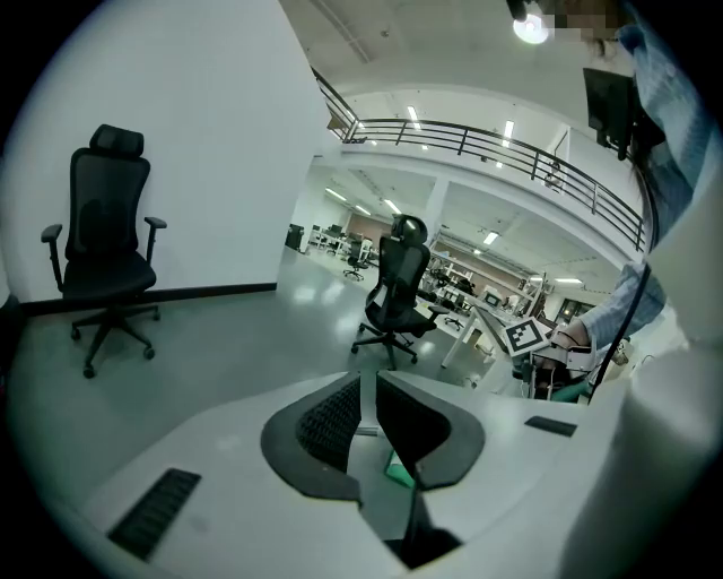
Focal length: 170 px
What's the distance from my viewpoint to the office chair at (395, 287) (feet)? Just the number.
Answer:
4.0
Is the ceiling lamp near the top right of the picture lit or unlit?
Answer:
The lamp near the top right is lit.
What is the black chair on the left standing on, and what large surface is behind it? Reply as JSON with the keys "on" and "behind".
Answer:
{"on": "floor", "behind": "white wall"}
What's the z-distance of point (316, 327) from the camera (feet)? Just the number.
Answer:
5.2
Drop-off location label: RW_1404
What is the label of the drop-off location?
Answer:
The drop-off location label is RW_1404.
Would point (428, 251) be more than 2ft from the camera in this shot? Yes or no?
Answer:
Yes
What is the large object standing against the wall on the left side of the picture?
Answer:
It is a black office chair with armrests and wheels.
